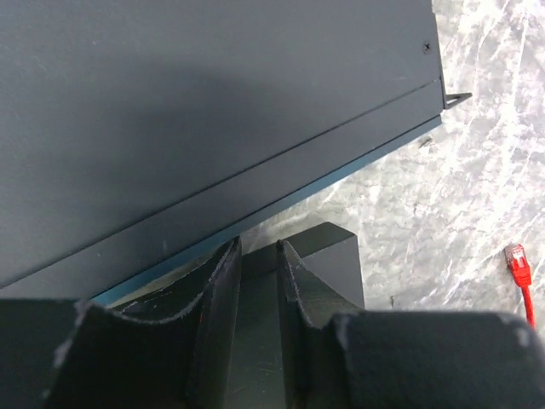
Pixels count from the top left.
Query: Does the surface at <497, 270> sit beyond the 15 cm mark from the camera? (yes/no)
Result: yes
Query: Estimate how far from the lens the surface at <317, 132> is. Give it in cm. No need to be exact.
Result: 12 cm
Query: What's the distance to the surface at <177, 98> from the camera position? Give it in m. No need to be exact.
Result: 0.10 m
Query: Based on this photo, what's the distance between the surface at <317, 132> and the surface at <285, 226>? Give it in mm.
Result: 67 mm
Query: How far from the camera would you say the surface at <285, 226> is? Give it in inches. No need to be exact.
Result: 7 in
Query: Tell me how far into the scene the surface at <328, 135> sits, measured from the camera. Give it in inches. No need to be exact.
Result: 5 in
